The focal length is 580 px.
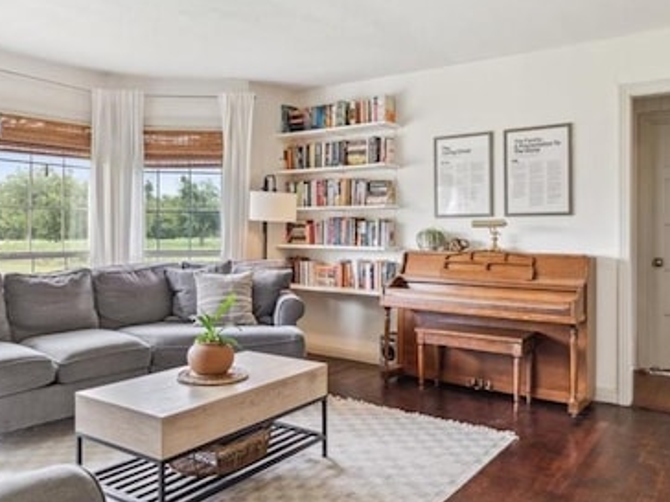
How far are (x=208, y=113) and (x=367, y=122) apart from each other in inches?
54.5

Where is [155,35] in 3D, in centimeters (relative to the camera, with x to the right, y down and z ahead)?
(-119, -143, 372)

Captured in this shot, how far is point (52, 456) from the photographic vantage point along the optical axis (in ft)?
9.31

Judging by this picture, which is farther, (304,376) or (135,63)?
(135,63)

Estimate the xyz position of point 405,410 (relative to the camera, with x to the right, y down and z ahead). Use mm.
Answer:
(426, 981, 3681)

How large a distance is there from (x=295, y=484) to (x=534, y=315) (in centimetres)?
189

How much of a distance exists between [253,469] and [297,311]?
5.51 feet

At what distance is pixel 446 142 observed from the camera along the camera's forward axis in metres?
4.58

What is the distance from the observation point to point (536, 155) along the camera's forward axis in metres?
4.20

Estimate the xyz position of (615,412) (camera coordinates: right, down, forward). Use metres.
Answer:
(1.74, 1.00, 3.81)

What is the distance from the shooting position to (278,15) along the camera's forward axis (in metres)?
3.39

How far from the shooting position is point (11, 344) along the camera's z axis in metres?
3.29

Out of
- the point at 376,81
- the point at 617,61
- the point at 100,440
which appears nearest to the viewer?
the point at 100,440

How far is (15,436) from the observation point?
3.09m

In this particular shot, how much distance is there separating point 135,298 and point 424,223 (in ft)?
7.54

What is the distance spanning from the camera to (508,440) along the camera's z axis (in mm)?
3244

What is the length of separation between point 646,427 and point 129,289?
337 cm

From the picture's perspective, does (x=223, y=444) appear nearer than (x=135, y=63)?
Yes

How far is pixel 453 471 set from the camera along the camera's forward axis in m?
2.80

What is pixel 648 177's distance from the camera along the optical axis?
15.9 feet

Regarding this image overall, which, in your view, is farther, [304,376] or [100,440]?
[304,376]

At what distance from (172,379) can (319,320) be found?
2719 mm

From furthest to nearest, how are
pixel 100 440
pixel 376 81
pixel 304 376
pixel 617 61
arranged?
pixel 376 81
pixel 617 61
pixel 304 376
pixel 100 440
